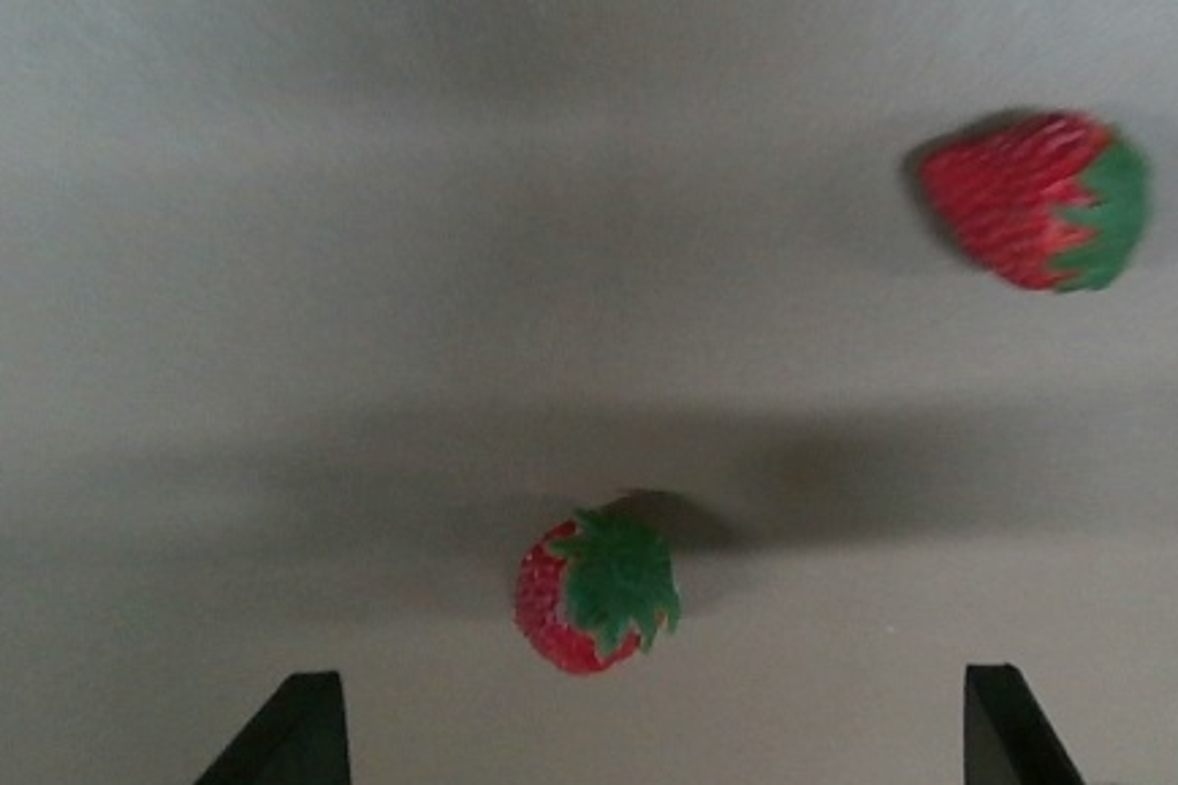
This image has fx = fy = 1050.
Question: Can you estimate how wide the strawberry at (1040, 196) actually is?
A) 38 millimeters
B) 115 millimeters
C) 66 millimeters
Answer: A) 38 millimeters

